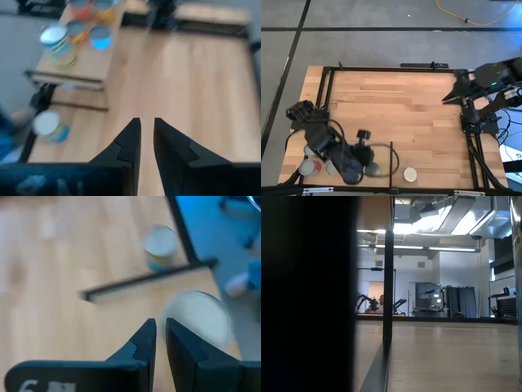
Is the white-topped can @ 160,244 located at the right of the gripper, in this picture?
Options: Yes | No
Yes
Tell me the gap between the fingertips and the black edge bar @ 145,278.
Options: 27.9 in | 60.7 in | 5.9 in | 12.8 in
5.9 in
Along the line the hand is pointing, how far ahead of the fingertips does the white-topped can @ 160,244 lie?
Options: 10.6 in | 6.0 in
10.6 in
